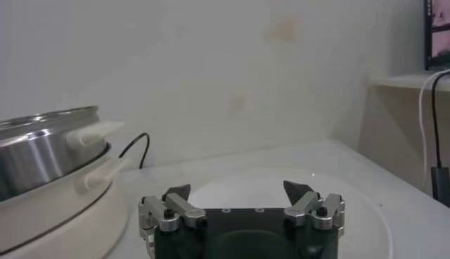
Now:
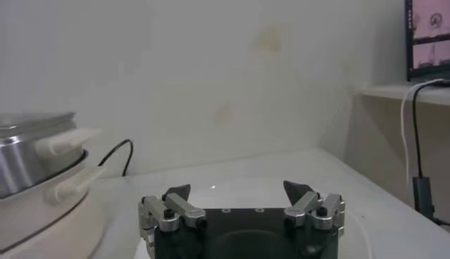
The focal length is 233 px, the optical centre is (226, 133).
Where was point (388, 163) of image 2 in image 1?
[403, 154]
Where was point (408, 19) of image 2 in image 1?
[427, 5]
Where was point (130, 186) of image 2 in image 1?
[147, 178]
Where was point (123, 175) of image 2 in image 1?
[140, 168]
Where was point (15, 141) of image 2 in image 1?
[46, 133]
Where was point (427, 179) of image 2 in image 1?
[446, 169]
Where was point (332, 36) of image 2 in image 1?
[347, 25]
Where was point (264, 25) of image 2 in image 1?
[277, 17]
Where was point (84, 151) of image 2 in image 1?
[107, 144]
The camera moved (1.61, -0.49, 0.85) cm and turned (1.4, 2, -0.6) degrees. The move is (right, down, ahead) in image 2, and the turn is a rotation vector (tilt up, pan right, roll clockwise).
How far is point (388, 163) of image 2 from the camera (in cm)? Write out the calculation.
In image 1: (403, 154)
Lens distortion: small
Without the rotation = (403, 154) rotated by (-1.4, -2, 0.6) degrees = (391, 161)
Shift in x = 391 - 388 = 3 px, too small to triangulate
Depth by eye ≈ 72.4 cm
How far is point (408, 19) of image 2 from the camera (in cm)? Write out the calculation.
In image 1: (427, 5)
Lens distortion: small
Without the rotation = (427, 5) rotated by (-1.4, -2, 0.6) degrees = (412, 18)
Shift in x = 412 - 408 = 4 px, too small to triangulate
Depth by eye ≈ 58.6 cm
